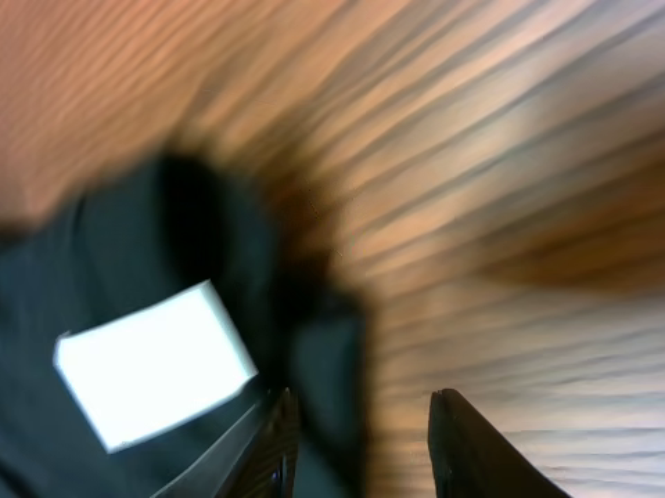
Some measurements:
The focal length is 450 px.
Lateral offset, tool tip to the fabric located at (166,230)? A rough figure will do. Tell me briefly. 7 cm to the left.
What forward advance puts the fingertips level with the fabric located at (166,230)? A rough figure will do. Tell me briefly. 8 cm ahead.
